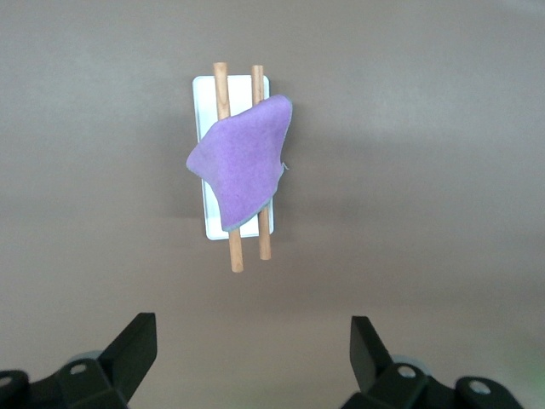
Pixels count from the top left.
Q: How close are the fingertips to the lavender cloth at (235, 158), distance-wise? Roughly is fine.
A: 23 cm
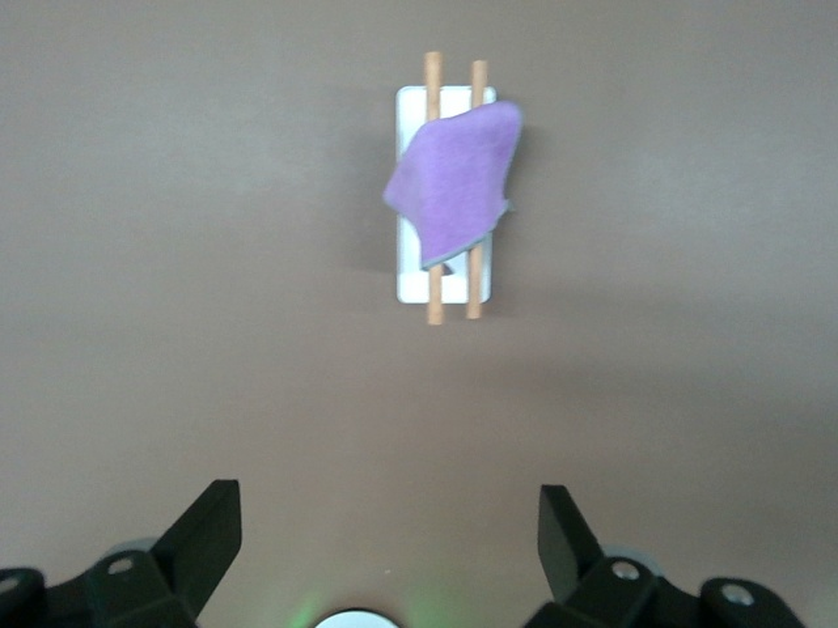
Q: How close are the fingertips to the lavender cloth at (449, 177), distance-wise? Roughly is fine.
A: 34 cm
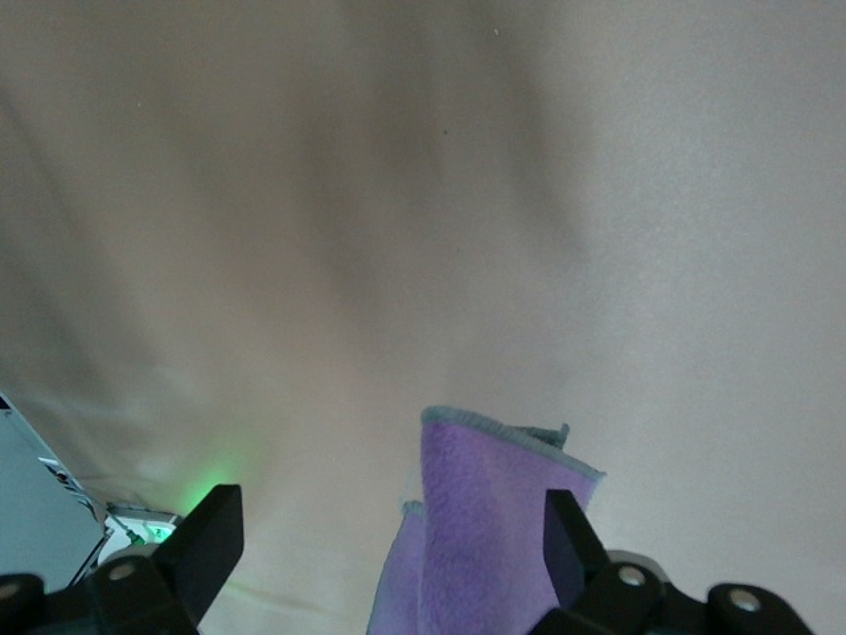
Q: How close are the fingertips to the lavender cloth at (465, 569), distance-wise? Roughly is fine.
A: 4 cm
